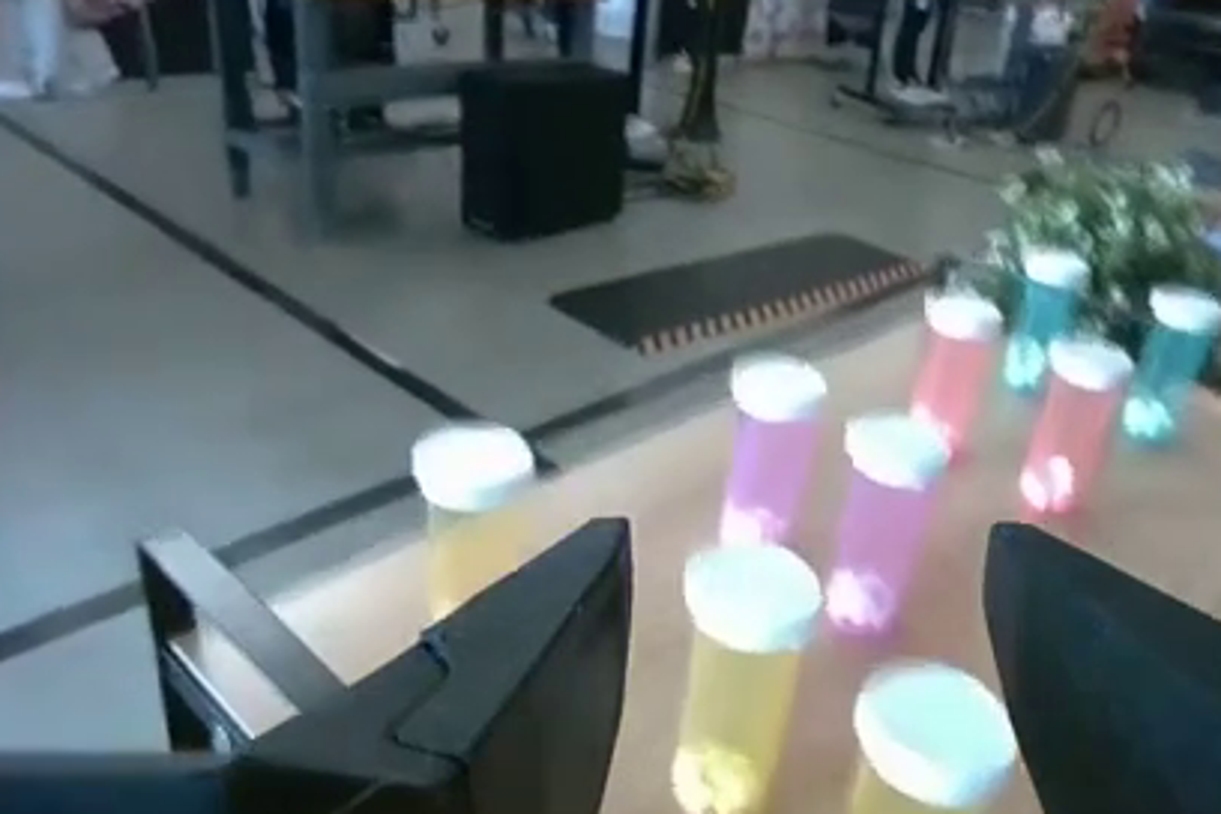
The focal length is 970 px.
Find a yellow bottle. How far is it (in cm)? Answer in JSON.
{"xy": [749, 585], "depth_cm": 19.2}
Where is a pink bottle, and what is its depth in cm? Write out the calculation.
Location: (1075, 432)
Opposite edges: (1057, 514), (1095, 339)
Size in pixels = √((1095 - 1057)² + (514 - 339)²) = 179 px
True size ≈ 6.5 cm
Depth = focal length × true size / size in pixels = 970 × 6.5 / 179 = 35.2 cm
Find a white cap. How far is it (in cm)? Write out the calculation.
Location: (929, 716)
Opposite edges: (858, 695), (1011, 772)
Size in pixels = √((1011 - 858)² + (772 - 695)²) = 171 px
True size ≈ 2.9 cm
Depth = focal length × true size / size in pixels = 970 × 2.9 / 171 = 16.5 cm
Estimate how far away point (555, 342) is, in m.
2.71
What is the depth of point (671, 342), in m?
2.80
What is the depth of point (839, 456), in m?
0.37
